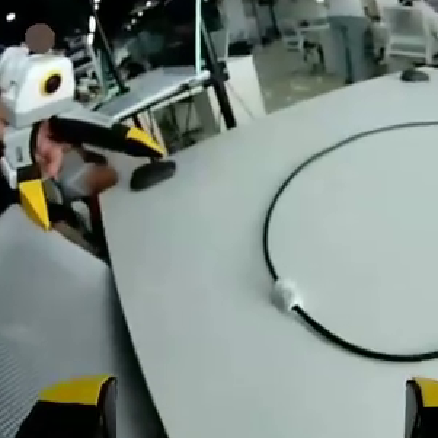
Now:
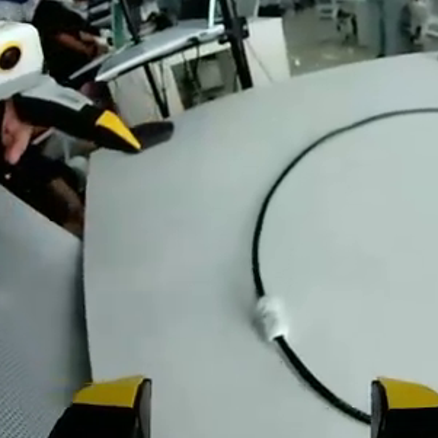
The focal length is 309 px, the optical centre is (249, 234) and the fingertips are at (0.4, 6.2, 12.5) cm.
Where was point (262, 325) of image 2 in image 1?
[281, 300]
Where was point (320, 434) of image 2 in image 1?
[342, 374]
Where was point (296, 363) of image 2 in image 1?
[313, 324]
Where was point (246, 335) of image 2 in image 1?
[267, 309]
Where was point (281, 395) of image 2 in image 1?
[302, 351]
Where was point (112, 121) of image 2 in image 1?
[140, 135]
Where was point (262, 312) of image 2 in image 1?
[280, 289]
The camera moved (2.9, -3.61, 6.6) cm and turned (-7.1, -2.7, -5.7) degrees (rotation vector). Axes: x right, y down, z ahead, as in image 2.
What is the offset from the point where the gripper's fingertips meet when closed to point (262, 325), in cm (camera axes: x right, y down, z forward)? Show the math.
Same point in image 1: (281, 300)
Lens distortion: small
Corrected for the turn = (281, 300) rotated by (7.1, 2.7, 5.7) degrees = (290, 265)
Disparity in y = 265 − 325 = -60 px
Pixels from centre = 265 − 234 = 31 px
Depth = (focal length × move down − pixels from centre × move ahead) / disparity = (309 × (-3.61) − 31 × 6.6) / (-60) = (-1115.49 − 204.6) / (-60) = -1320.09 / (-60) = 22.0 cm
Right of the camera ≈ 0.9 cm
Down from the camera ≈ 6.7 cm
From the fingertips = (right, down, depth) − fingertips = (0.9, 6.7, 22.0) − (0.4, 6.2, 12.5) = (0.5, 0.5, 9.5) cm
Would the fingertips close on that exact spot? no
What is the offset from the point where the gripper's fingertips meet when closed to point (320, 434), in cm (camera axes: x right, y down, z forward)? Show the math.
Same point in image 1: (342, 374)
Lens distortion: too large to triangulate
Estimated depth ≈ 15.9 cm
Right of the camera ≈ 4.4 cm
Down from the camera ≈ 12.4 cm
From the fingertips = (right, down, depth) − fingertips = (4.4, 12.4, 15.9) − (0.4, 6.2, 12.5) = (4.0, 6.2, 3.4) cm
Would the fingertips close on that exact spot? no
